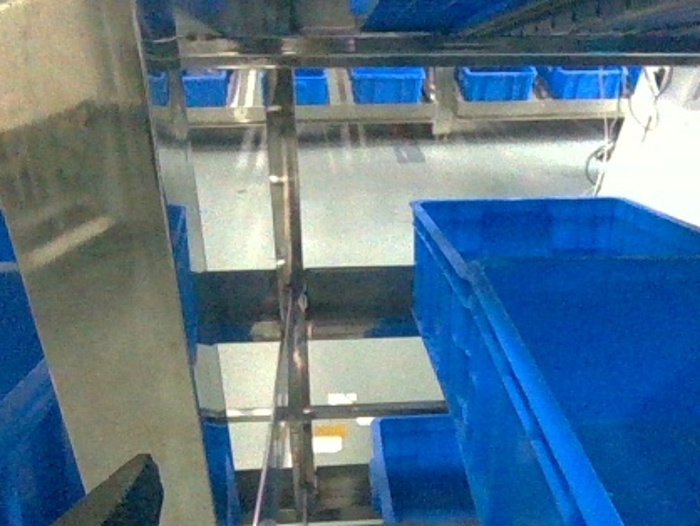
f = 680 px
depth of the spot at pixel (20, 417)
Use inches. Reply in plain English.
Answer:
The range from the camera to the spot at pixel (20, 417) is 13.5 in.
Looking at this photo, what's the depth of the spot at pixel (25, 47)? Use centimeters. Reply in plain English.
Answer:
From where the picture was taken, the spot at pixel (25, 47) is about 14.1 cm away.
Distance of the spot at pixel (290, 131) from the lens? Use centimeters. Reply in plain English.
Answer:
Measured from the camera, the spot at pixel (290, 131) is 90.7 cm away.
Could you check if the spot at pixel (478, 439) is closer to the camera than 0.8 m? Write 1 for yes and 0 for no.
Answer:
1
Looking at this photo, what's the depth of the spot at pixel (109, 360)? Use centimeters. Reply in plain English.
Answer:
From the lens, the spot at pixel (109, 360) is about 17.5 cm away.
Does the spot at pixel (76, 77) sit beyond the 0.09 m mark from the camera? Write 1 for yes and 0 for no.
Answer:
1
